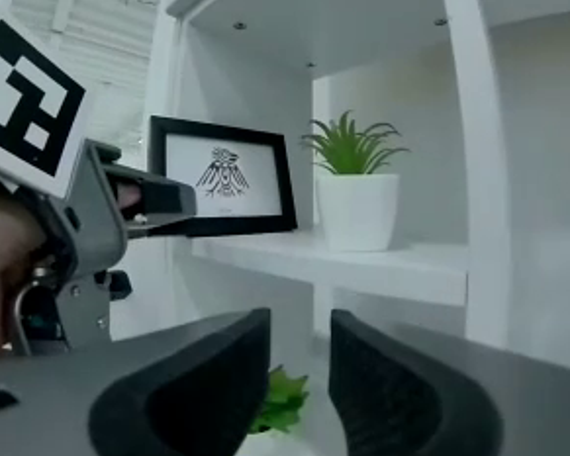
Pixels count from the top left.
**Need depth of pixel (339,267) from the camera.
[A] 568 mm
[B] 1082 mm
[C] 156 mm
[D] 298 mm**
[C]

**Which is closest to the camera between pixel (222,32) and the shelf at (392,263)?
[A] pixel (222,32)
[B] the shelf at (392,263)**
[B]

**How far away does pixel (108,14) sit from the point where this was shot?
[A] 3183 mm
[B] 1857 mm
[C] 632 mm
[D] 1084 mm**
[B]

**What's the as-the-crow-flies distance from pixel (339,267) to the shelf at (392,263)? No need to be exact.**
28 mm

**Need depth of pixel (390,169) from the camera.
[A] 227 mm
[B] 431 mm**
[B]

